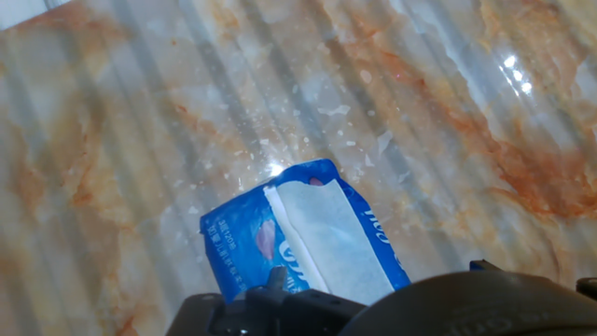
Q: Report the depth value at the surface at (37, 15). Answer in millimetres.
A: 319 mm
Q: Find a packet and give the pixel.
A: (233, 247)
